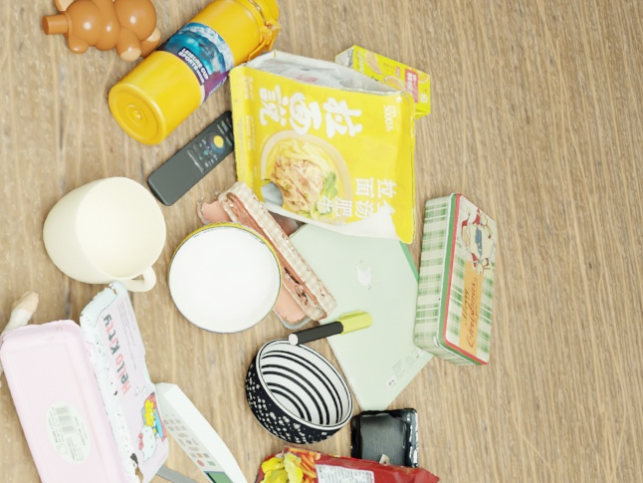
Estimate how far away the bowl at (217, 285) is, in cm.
96.6
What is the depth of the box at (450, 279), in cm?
117.4
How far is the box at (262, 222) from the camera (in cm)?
100.8
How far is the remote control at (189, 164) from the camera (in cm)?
101.4
